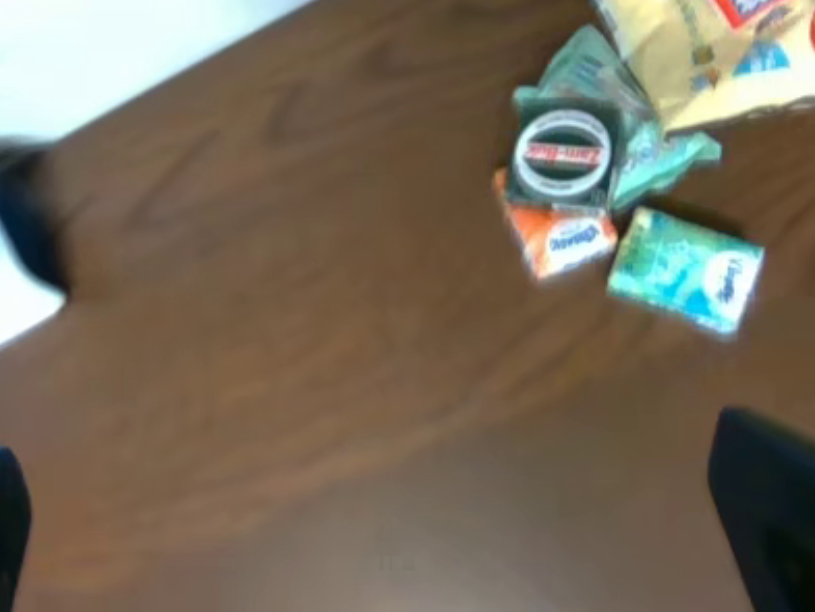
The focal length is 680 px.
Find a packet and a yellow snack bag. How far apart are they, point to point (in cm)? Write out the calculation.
Packet: at (687, 268), depth ~ 38.8 cm
Yellow snack bag: at (733, 44), depth ~ 39.0 cm
Difference across the image ~ 13.4 cm
Depth difference = 39.0 - 38.8 = 0.2 cm
Distance = sqrt(difference across the image**2 + depth difference**2) = sqrt(13.4**2 + 0.2**2) = 13.4 cm
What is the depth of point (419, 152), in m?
0.488
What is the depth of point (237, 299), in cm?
50.0
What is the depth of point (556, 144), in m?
0.411
